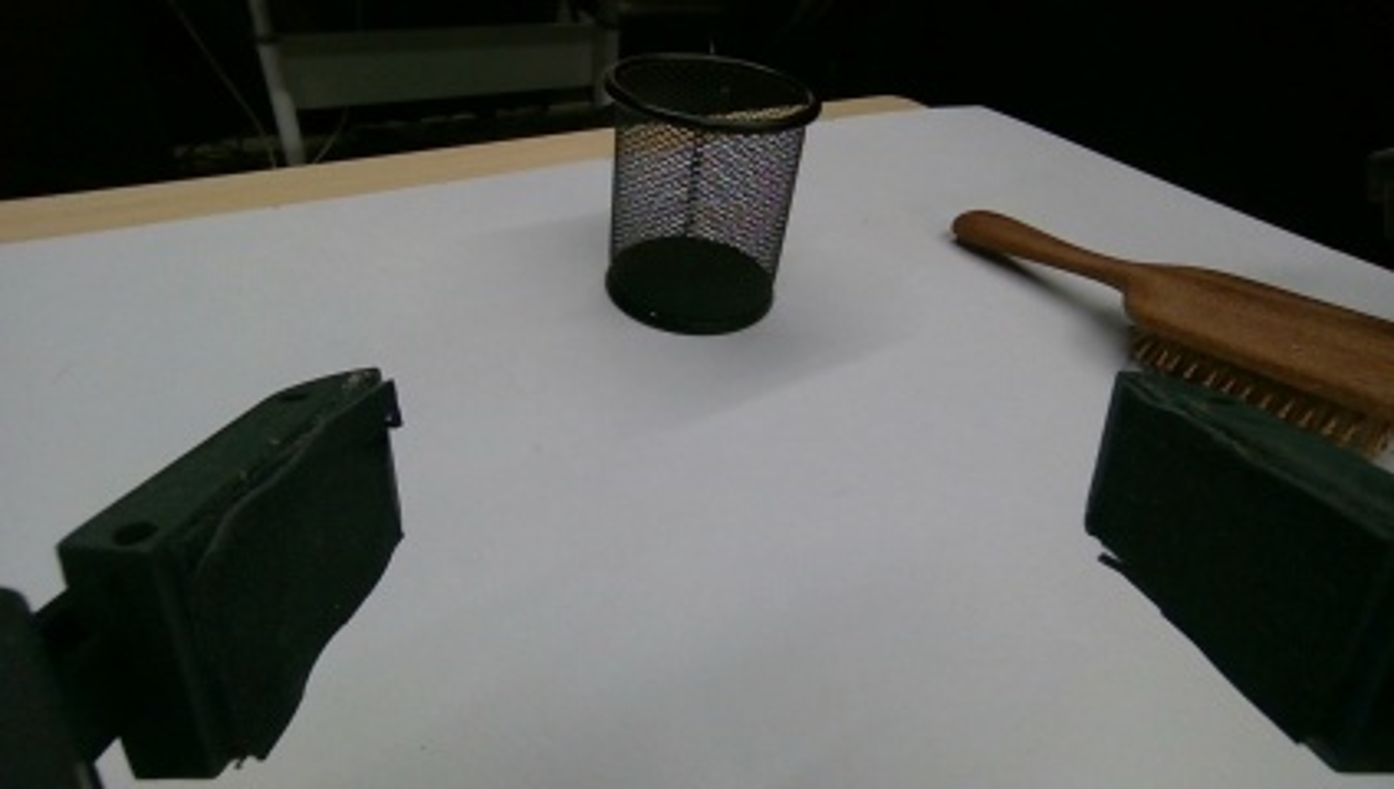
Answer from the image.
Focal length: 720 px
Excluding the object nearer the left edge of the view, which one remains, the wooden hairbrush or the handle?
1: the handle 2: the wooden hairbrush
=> 2: the wooden hairbrush
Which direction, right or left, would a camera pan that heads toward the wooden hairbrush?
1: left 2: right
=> 2: right
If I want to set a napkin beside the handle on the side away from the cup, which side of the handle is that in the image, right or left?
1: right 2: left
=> 1: right
